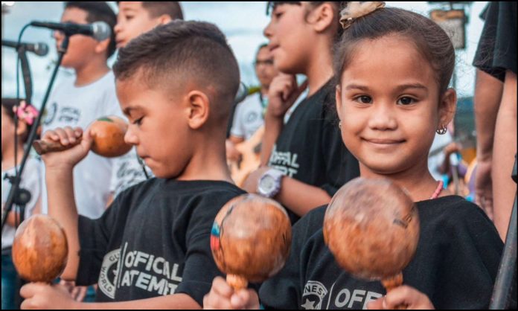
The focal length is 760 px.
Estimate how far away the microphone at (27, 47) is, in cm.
364.8
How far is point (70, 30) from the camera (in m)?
3.59
